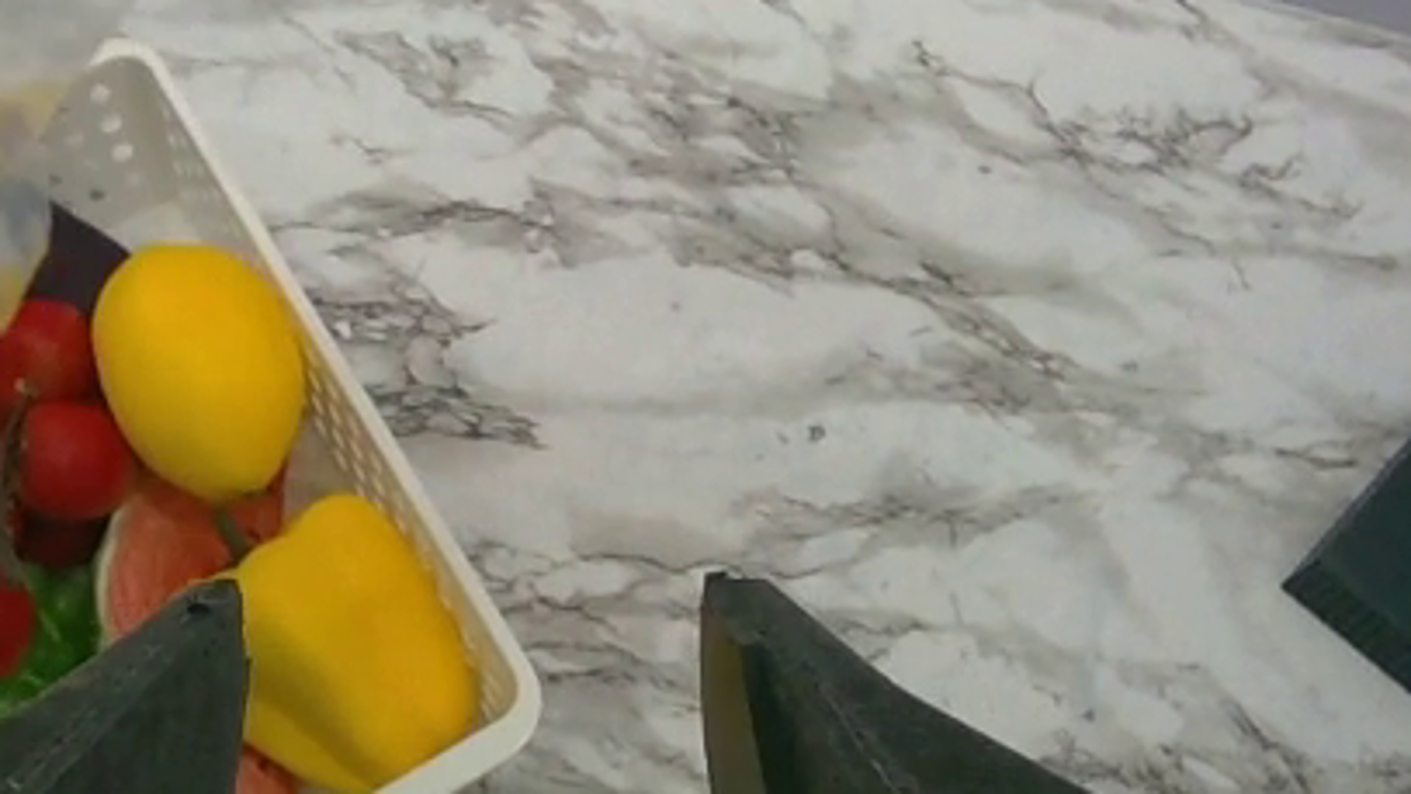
If the robot picked up the white basket at x=140, y=175, it would carry it to the yellow bell pepper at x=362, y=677 by moving it to the right in the frame.
Vertical direction in the photo, the round yellow fruit at x=199, y=355 to the white basket at x=140, y=175: up.
Vertical direction of the yellow bell pepper from the white basket at x=140, y=175 in the frame: down
